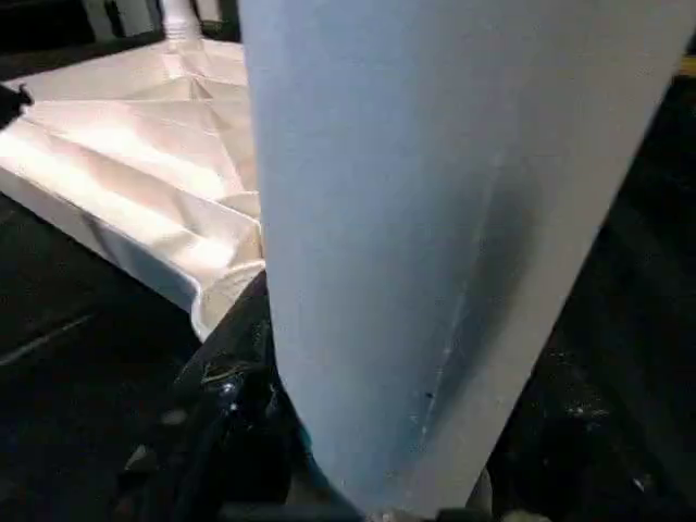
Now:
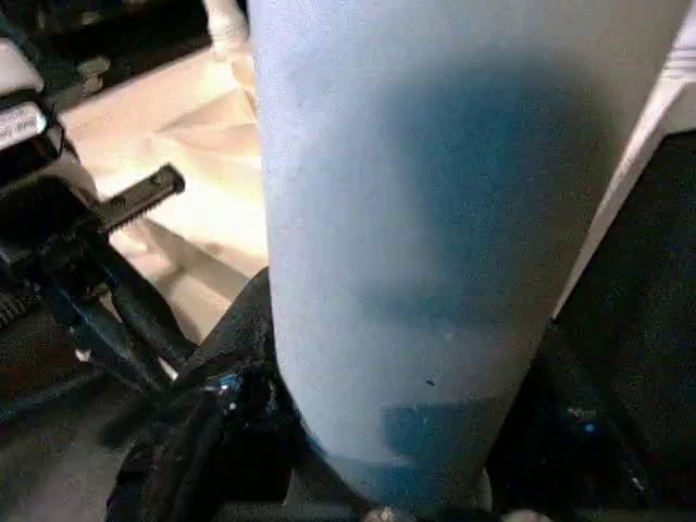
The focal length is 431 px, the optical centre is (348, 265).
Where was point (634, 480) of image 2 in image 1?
on the gripper
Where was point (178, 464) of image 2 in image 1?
on the gripper
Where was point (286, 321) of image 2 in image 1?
on the gripper
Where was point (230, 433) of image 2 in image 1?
on the gripper
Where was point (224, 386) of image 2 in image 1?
on the gripper
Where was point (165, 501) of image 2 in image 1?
on the gripper
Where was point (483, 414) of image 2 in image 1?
on the gripper
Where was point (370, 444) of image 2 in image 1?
moved
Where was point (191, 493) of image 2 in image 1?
on the gripper
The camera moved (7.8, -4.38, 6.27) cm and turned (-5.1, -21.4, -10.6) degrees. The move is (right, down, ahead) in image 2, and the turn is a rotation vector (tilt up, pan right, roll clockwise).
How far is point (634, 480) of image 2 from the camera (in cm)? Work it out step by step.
Match in image 1: it moves with the camera, so can't triangulate
Depth by eye: about 5.7 cm
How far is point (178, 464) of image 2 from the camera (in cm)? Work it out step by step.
Match in image 1: it moves with the camera, so can't triangulate
Depth by eye: about 5.9 cm
